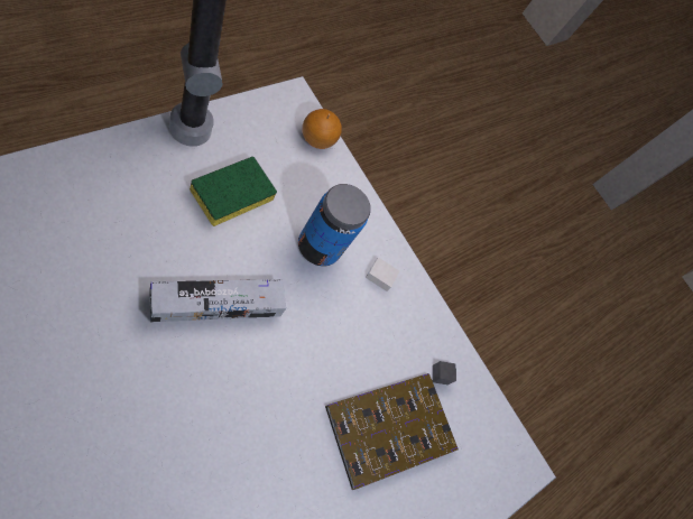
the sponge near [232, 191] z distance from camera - 926 millimetres
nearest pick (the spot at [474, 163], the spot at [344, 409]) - the spot at [344, 409]
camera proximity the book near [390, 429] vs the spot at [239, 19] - the book near [390, 429]
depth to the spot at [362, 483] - 823 millimetres
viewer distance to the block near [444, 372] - 920 millimetres
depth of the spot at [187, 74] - 824 millimetres
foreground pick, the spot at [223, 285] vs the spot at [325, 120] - the spot at [223, 285]
